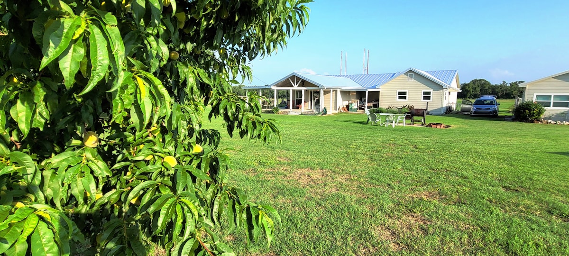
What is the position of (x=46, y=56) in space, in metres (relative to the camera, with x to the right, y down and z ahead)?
(-0.57, -0.17, 0.72)

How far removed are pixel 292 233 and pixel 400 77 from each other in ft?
83.9

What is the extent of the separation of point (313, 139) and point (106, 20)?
1031 cm

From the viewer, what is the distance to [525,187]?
18.2 ft

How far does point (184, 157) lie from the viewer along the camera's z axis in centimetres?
153

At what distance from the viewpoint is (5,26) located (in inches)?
43.0

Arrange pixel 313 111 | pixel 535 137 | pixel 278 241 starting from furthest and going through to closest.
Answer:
pixel 313 111 → pixel 535 137 → pixel 278 241

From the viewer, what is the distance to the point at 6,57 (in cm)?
121

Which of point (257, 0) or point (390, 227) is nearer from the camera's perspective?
point (257, 0)

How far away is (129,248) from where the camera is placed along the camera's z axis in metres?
1.25

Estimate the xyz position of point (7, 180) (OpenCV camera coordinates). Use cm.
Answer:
(-92, 18, 100)

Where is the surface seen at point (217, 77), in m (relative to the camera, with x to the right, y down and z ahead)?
(-0.45, -0.34, 2.01)

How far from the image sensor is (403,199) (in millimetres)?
4973

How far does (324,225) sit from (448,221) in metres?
1.75

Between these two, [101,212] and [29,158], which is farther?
[101,212]

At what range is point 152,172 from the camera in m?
1.33

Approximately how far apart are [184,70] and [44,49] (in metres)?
0.87

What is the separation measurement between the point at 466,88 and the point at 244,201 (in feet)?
283

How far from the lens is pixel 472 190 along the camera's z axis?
212 inches

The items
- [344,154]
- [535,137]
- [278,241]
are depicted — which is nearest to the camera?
[278,241]

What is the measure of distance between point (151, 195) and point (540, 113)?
77.4 feet

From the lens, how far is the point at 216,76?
79.9 inches

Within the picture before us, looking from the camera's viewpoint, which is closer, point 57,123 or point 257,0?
point 57,123
